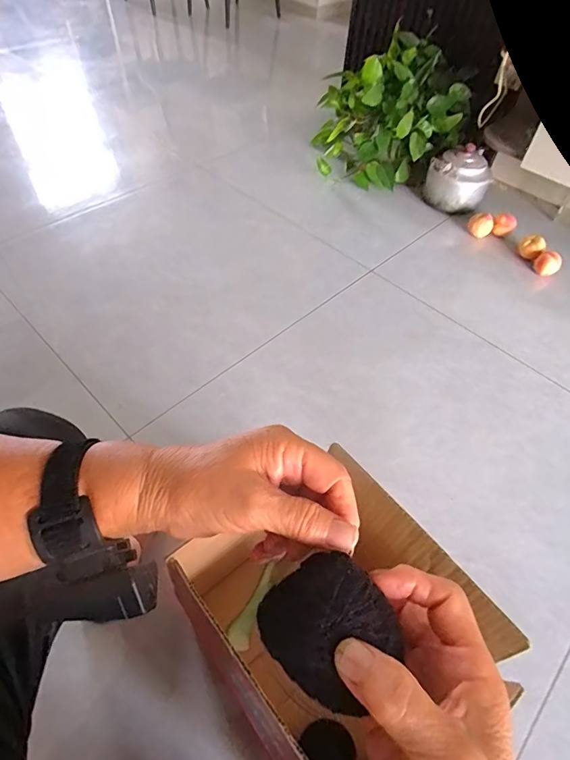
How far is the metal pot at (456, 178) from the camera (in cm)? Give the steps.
Edges: (458, 146), (457, 214)
True span ≈ 21.9 cm
Apparent span = √((458 - 457)² + (214 - 146)²) = 68 px
Focal length ≈ 430 px
Depth = focal length · true span / apparent span = 430 · 21.9 / 68 = 138.5 cm
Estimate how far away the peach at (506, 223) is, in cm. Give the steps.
Edges: (493, 225), (517, 225)
True span ≈ 7.6 cm
Apparent span = 517 - 493 = 24 px
Depth = focal length · true span / apparent span = 430 · 7.6 / 24 = 136.2 cm
